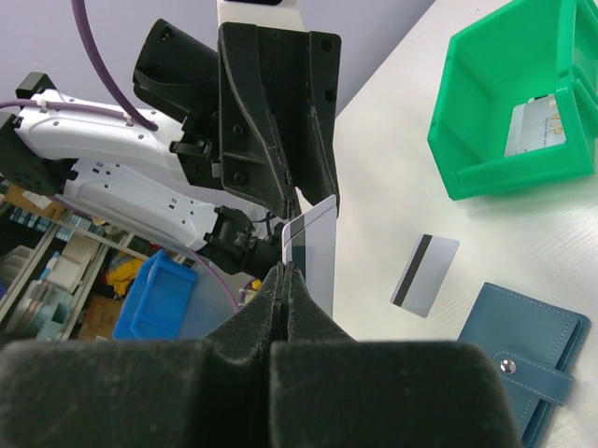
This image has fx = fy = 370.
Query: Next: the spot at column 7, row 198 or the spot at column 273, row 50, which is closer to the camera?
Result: The spot at column 273, row 50
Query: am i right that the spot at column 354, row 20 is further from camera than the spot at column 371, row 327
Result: Yes
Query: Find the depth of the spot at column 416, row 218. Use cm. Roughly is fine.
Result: 43 cm
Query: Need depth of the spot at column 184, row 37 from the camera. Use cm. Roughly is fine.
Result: 28 cm
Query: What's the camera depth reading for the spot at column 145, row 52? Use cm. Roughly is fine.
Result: 27 cm
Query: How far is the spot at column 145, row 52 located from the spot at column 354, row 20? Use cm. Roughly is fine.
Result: 53 cm
